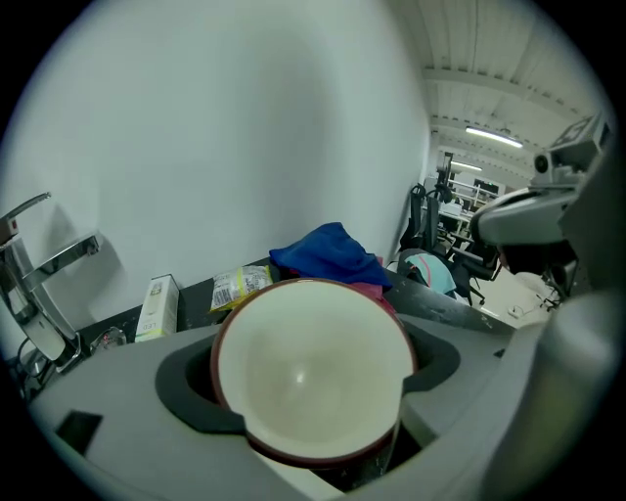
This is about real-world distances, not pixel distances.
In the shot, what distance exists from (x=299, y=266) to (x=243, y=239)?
115 mm

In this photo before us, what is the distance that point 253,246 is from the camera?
25.5cm

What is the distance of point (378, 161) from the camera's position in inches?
22.37

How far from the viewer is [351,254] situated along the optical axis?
0.200 m

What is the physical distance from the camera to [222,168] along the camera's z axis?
172 mm

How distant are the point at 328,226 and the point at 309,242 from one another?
6.0 cm

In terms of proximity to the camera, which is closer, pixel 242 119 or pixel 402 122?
pixel 242 119

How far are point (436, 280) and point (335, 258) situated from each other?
0.807 m

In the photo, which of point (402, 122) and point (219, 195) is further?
point (402, 122)

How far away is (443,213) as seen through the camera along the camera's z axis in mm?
2586

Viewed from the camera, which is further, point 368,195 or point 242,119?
point 368,195

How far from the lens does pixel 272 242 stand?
28.6cm

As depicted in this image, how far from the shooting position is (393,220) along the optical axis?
46.17 inches

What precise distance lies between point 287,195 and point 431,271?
32.68 inches

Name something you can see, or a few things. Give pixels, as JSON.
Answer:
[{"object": "cup", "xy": [311, 368]}]

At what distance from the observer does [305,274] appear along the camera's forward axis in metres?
0.196

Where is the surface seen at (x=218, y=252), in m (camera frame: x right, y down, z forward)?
(-0.153, 0.007, 0.208)

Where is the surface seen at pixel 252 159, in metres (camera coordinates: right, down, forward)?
(-0.098, -0.140, 0.200)
